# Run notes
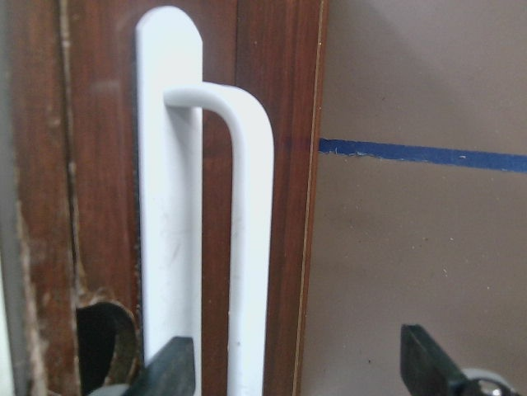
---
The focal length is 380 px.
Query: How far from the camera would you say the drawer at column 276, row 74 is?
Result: Roughly 194 mm from the viewpoint.
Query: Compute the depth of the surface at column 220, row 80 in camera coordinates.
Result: The camera is 149 mm from the surface at column 220, row 80.
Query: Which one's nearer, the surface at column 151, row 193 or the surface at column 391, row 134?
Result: It looks like the surface at column 151, row 193 is nearer.
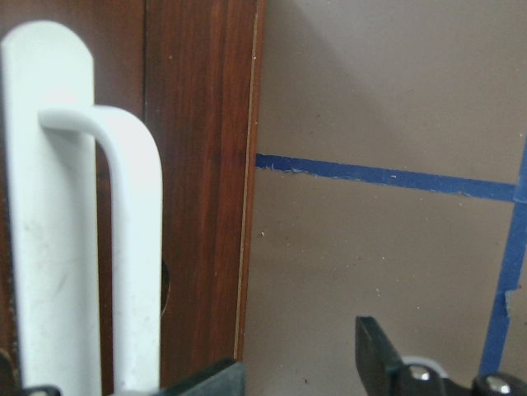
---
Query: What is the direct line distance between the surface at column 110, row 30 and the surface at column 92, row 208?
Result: Around 61 mm.
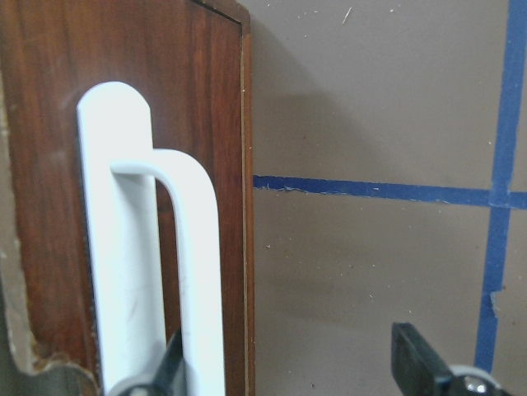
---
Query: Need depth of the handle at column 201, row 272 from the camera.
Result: I'd say 116 mm.
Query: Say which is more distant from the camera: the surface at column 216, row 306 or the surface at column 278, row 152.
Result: The more distant is the surface at column 278, row 152.
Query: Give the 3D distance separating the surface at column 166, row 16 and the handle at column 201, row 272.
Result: Estimated: 137 mm.
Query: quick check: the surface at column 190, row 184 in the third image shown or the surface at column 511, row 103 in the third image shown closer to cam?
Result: It looks like the surface at column 190, row 184 in the third image shown is nearer.
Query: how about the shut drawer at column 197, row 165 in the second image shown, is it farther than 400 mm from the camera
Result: no
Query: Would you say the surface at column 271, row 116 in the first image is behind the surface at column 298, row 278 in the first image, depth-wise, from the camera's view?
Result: no
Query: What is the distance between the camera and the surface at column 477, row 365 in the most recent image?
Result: Around 232 mm.
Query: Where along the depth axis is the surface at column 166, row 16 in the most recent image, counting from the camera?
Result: 189 mm.
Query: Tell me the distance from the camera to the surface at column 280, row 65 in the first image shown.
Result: Estimated at 196 mm.
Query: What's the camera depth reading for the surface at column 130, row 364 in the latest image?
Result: It's roughly 124 mm from the lens.
